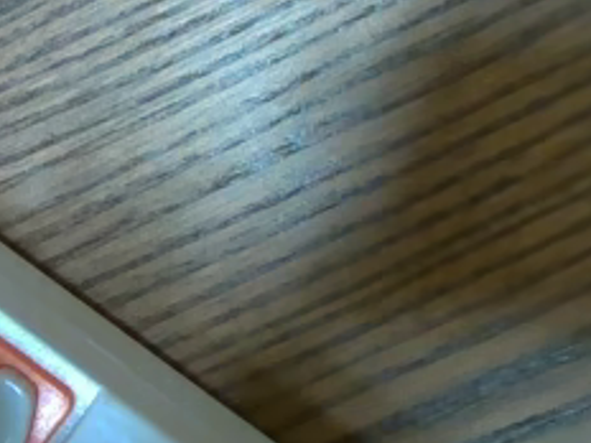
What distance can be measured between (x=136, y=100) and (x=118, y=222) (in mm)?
19

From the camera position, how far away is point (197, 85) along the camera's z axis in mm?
124

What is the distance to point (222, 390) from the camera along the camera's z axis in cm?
13.1

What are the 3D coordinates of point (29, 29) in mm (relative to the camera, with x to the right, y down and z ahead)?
(-40, -29, 126)

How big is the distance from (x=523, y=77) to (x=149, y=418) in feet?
0.229

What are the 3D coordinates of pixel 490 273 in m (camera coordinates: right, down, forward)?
(0.029, 0.008, 0.122)

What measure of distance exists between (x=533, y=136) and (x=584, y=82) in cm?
1.1

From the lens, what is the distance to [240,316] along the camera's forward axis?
12.9cm

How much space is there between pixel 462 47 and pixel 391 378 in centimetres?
5.1

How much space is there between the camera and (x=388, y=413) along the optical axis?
0.128m

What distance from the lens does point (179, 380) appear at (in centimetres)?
12.7

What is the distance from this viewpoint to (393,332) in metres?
0.126

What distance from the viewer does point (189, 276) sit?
0.422ft

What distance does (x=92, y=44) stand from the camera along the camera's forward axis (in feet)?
0.410

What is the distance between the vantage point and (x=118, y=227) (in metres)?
0.129

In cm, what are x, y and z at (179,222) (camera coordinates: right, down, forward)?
(-1.7, 0.0, 12.8)

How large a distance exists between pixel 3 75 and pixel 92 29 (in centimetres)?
1.5

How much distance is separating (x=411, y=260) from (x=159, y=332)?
0.040 meters
